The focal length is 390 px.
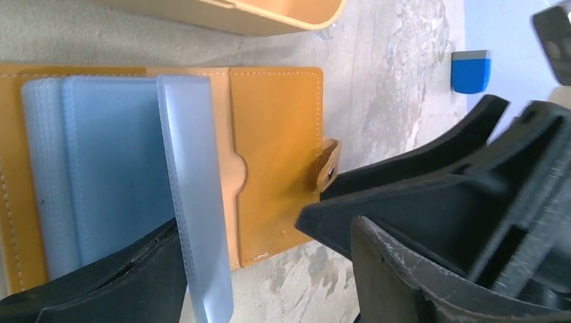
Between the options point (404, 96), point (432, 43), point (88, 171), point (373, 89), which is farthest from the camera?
point (432, 43)

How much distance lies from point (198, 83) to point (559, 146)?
0.135 meters

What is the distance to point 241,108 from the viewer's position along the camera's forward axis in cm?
18.6

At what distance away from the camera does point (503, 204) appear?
15.5cm

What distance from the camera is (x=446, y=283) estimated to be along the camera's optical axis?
0.082 metres

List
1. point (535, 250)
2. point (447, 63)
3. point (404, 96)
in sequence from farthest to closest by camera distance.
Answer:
point (447, 63) → point (404, 96) → point (535, 250)

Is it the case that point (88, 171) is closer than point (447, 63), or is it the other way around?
point (88, 171)

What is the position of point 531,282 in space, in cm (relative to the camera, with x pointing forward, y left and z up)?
(16.9, -11.0, -5.4)

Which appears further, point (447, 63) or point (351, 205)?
point (447, 63)

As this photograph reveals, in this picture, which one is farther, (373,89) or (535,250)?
(373,89)

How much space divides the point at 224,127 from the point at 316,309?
169 mm

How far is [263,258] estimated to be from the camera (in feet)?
0.701

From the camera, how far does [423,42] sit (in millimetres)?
404

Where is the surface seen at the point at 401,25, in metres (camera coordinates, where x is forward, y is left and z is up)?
(0.357, -0.109, 0.127)

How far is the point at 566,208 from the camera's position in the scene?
0.498ft

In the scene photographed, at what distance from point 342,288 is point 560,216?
189 mm

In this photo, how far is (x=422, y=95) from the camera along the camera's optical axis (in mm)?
417

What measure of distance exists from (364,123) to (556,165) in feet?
0.589

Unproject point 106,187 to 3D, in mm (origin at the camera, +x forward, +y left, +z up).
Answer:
(126, 59, -8)

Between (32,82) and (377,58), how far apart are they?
26.7cm

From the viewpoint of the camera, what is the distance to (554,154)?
0.469 feet

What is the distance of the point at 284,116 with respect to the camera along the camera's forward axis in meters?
0.205

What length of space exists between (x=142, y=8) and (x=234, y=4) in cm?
3.6
